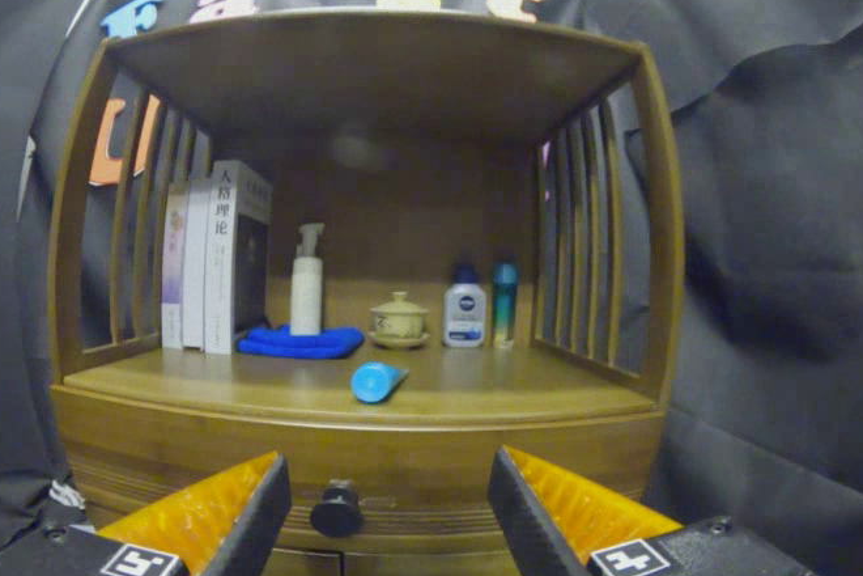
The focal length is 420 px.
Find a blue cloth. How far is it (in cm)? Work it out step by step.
Location: (270, 342)
Opposite edges: (239, 341), (361, 344)
Apparent span = sqrt((361 - 239)^2 + (344 - 341)^2) = 122 px
Physical span ≈ 15.6 cm
Distance from the camera = focal length * physical span / apparent span = 420 * 15.6 / 122 = 53.7 cm
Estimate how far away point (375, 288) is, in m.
0.636
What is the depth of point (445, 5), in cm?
102.6
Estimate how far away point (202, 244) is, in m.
0.473
